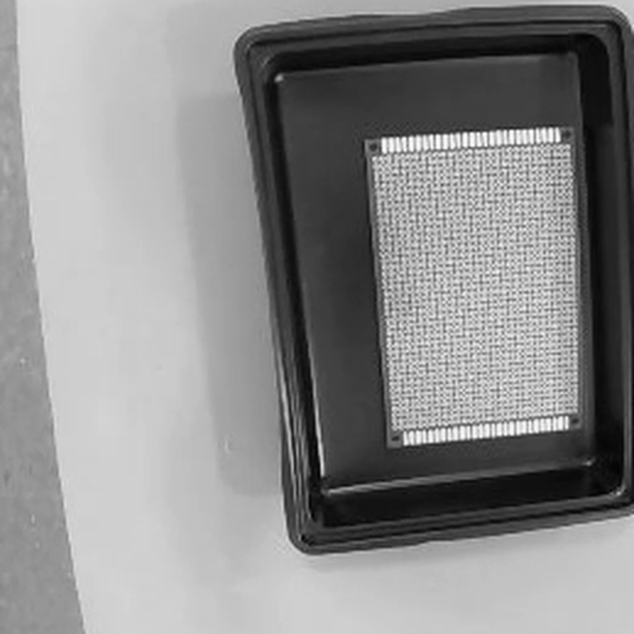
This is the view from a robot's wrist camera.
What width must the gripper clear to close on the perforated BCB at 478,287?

8.0 centimetres

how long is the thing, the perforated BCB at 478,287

11.8 centimetres

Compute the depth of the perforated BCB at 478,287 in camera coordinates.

32.9 centimetres

